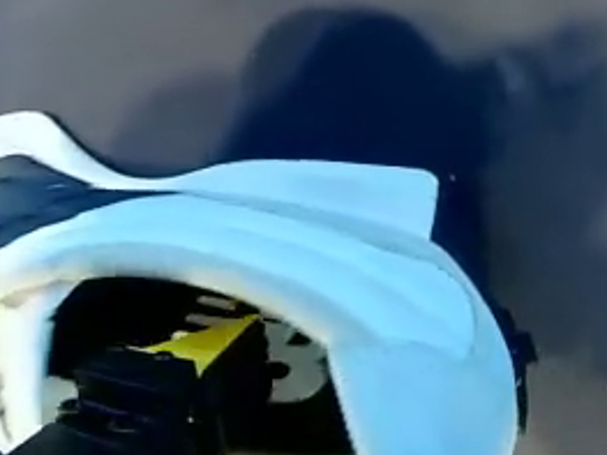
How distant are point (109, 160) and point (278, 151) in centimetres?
6.9

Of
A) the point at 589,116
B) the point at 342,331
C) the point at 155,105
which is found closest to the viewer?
the point at 342,331

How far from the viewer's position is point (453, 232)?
0.159 m

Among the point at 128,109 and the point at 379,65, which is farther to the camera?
the point at 128,109

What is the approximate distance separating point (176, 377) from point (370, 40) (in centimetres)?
12.1

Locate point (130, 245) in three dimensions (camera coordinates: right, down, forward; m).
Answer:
(-0.033, 0.004, 0.088)

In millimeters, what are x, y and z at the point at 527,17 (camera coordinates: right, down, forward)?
(73, -70, 140)

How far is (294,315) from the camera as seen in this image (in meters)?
0.082

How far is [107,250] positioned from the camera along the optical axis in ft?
0.285

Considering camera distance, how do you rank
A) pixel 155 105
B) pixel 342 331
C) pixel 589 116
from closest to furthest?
pixel 342 331, pixel 589 116, pixel 155 105

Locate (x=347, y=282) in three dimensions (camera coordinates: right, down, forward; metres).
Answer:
(0.007, 0.010, 0.086)

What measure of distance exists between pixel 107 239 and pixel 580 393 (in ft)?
0.573

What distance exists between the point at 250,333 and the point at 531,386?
119 mm

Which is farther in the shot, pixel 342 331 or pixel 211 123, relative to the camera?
pixel 211 123

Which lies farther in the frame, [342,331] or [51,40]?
[51,40]

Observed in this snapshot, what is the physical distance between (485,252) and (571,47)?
0.256 feet

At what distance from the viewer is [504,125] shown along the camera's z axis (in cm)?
14.9

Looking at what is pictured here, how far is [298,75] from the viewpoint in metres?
0.159

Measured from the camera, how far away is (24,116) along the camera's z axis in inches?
7.26

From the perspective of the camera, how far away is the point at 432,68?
150mm

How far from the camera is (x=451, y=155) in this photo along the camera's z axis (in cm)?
15.5

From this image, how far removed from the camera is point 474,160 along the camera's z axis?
0.154 meters

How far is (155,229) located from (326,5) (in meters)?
0.101
